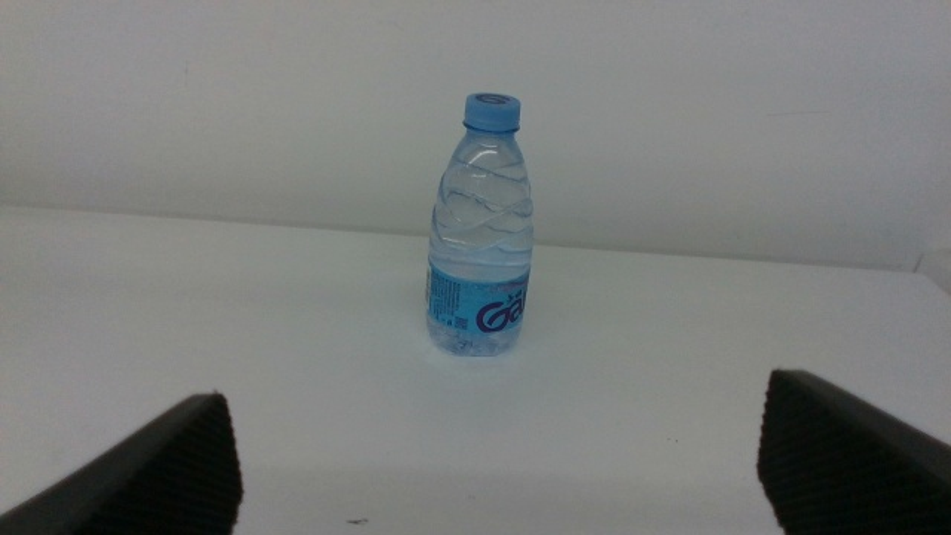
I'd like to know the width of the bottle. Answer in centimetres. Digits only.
6.1
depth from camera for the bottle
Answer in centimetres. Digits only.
38.7
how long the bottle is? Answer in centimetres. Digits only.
15.9
